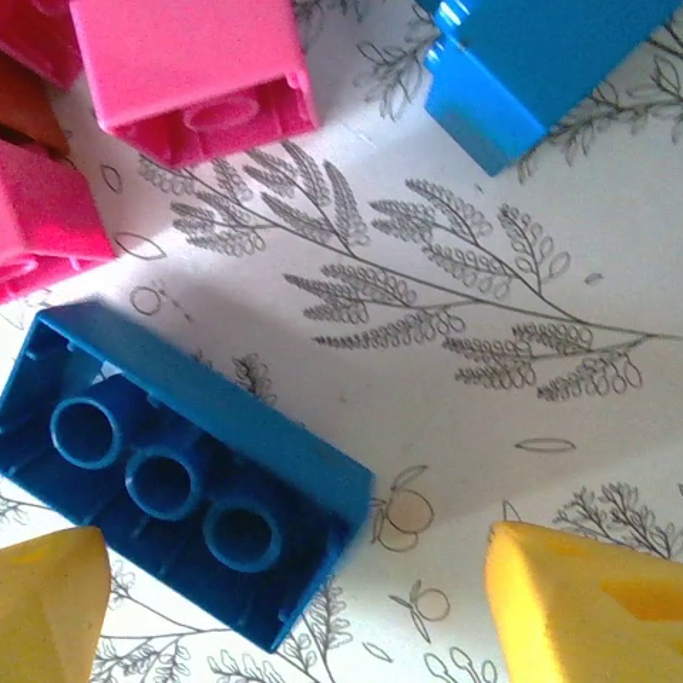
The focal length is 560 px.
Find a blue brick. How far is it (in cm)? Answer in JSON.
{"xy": [224, 498], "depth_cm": 9.4}
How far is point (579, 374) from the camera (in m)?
0.106
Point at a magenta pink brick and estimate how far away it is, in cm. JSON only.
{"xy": [195, 78], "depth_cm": 7.9}
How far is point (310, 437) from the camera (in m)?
0.112
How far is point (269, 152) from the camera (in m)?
0.110
